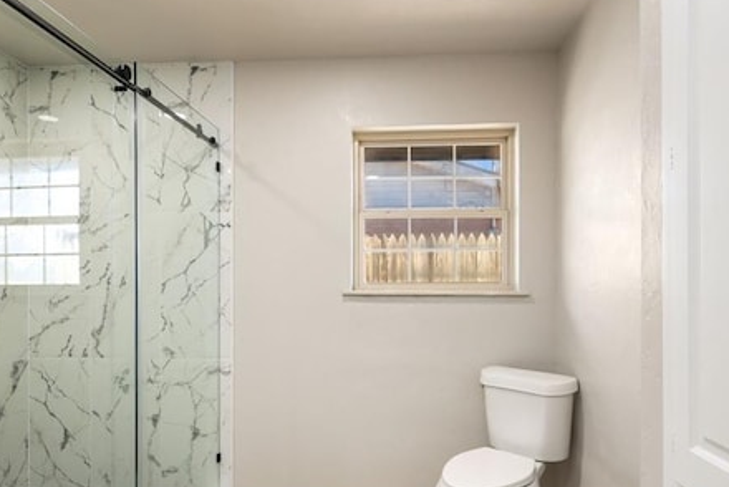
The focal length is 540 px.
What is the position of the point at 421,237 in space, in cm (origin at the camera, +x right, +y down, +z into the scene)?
(32, -3, 303)

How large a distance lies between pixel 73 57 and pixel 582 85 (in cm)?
211

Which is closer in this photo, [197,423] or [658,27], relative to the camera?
[658,27]

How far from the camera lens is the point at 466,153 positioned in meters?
3.05

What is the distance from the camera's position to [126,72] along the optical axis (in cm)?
224

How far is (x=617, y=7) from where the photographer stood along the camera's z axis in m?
2.06

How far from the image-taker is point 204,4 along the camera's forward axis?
7.86 ft

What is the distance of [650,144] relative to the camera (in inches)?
44.3

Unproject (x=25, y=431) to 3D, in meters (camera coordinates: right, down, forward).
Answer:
(-1.49, 0.83, 2.32)

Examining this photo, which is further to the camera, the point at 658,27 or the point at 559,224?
the point at 559,224

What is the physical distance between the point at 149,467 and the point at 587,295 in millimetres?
2052

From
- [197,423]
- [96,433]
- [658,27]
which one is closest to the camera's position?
[658,27]

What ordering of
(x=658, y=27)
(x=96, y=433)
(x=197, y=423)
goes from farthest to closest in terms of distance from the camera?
1. (x=197, y=423)
2. (x=96, y=433)
3. (x=658, y=27)

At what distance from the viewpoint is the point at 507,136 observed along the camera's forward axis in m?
2.99

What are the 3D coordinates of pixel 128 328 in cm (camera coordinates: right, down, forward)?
(-99, 36, 224)

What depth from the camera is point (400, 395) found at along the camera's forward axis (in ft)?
9.25

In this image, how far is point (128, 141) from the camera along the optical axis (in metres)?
2.30

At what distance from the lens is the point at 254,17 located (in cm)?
251

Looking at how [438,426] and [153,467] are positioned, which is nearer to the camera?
[153,467]

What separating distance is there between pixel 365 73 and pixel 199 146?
96 cm

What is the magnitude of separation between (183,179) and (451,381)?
171 cm

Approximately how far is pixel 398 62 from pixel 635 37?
131cm

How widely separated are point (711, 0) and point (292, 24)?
6.57ft
